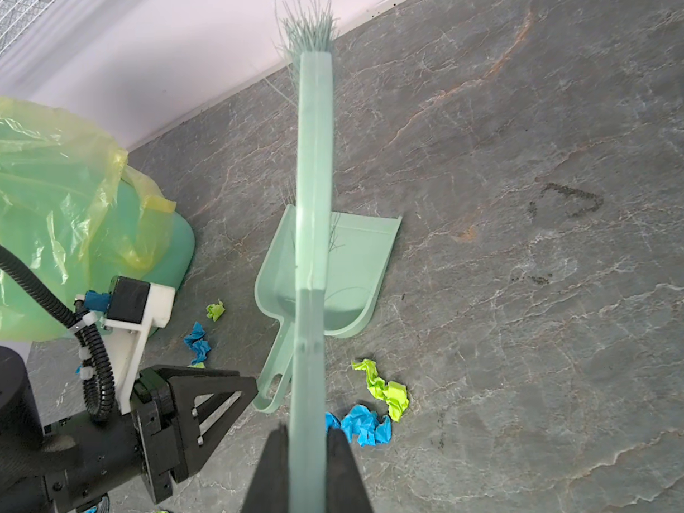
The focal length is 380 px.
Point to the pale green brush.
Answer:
(312, 147)

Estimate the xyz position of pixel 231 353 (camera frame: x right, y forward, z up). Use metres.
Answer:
(-0.131, 0.432, -0.105)

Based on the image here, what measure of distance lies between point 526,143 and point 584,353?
0.551ft

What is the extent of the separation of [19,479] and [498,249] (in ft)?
1.200

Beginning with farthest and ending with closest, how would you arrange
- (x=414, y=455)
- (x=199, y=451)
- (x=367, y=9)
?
(x=367, y=9)
(x=414, y=455)
(x=199, y=451)

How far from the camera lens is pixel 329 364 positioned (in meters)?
0.373

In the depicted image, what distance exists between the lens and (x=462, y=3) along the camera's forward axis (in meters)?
0.421

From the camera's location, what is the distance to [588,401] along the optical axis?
27.9 cm

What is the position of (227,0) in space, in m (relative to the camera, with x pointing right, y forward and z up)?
(-0.157, 0.482, 0.327)

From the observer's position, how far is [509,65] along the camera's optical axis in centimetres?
37.5

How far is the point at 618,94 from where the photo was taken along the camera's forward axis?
0.324 m

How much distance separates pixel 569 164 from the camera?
0.326 m

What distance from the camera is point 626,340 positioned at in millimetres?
279

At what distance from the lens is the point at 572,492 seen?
0.270 metres

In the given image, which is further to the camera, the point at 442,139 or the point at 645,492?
the point at 442,139

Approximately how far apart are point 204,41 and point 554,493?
2.047 ft

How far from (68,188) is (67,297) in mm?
112

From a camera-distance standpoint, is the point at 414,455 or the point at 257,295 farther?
the point at 257,295
